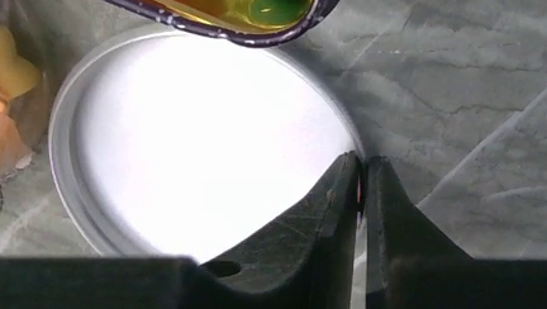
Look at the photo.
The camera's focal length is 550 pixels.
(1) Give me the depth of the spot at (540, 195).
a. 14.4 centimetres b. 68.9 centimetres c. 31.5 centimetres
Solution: a
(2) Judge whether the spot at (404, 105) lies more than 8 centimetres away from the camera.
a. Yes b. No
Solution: a
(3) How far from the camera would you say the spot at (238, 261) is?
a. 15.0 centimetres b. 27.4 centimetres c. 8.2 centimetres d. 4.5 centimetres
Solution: c
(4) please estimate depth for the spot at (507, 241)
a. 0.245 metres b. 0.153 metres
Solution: b
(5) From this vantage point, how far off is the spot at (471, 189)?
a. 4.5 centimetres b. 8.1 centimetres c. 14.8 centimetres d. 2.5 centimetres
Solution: c
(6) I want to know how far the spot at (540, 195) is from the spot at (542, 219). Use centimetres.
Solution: 0.8 centimetres
